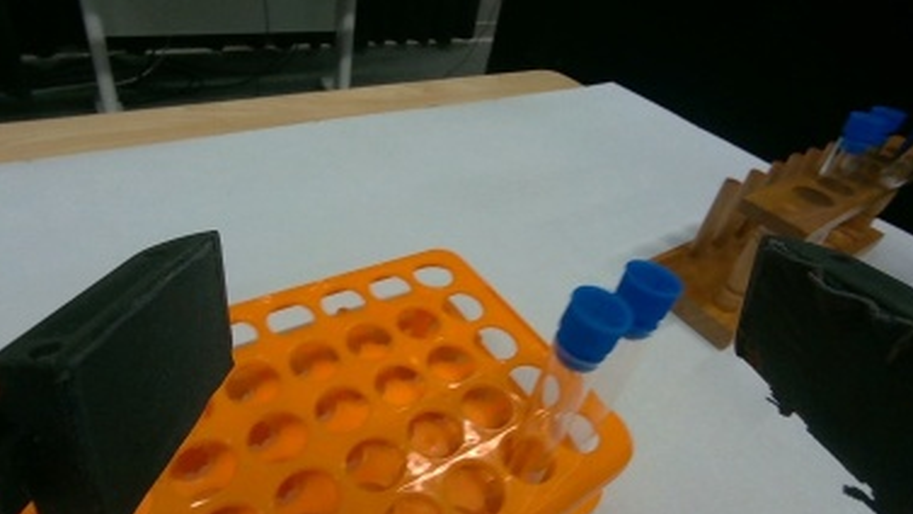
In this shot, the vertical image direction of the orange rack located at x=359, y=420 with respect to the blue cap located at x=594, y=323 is down.
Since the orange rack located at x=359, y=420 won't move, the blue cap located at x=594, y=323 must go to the left in the image to meet it.
